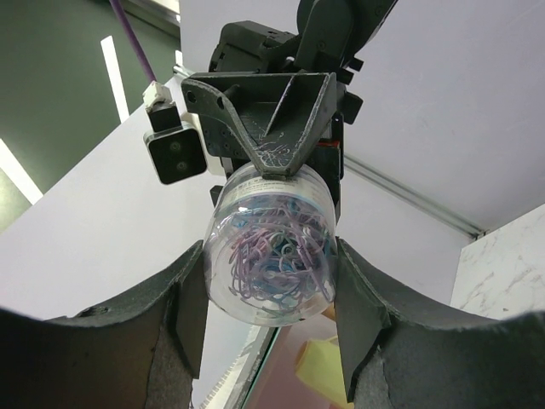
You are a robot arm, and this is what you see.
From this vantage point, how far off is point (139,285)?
3.7 inches

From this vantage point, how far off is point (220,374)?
24.5 inches

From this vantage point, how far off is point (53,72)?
44.6 inches

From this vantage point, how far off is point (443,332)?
1.9 inches

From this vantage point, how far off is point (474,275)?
29.9 inches

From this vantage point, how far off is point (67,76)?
44.6 inches

